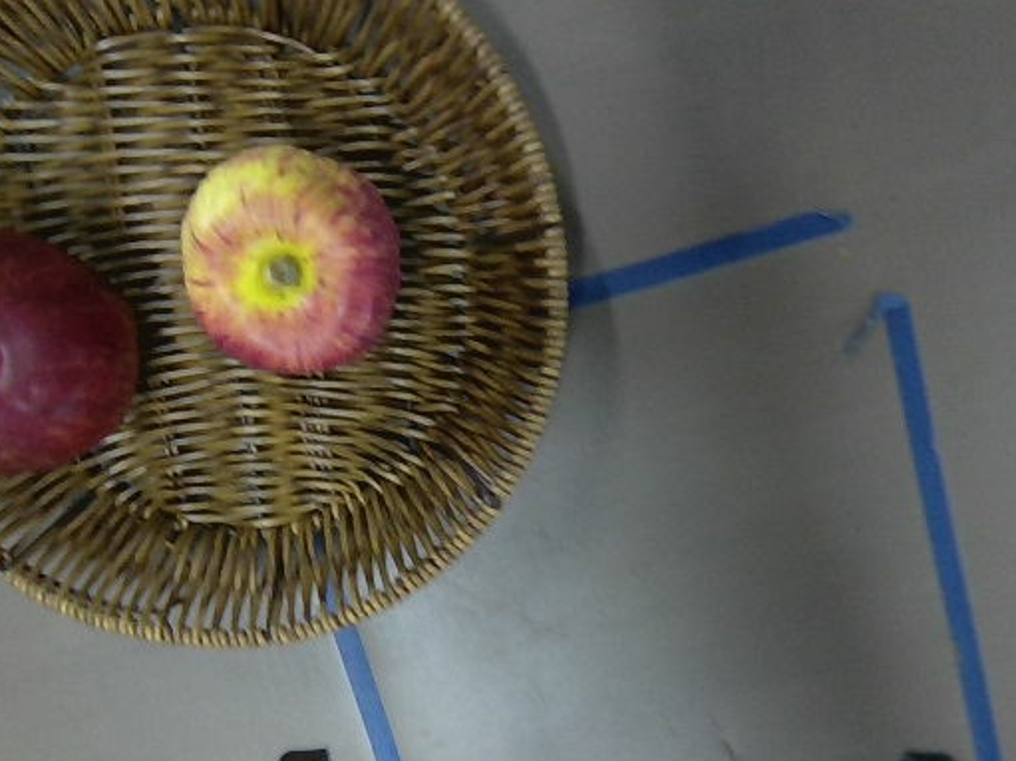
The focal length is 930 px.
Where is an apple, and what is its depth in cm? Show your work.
Pixel: (289, 235)
Edges: (290, 148), (290, 374)
Size in pixels = 374 − 148 = 226 px
Actual size ≈ 7.2 cm
Distance = focal length × actual size ÷ size in pixels = 930 × 7.2 ÷ 226 = 29.6 cm
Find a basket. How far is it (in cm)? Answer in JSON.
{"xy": [259, 505], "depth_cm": 36.2}
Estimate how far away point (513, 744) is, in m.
0.398
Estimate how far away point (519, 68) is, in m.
0.330
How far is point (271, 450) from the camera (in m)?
0.359
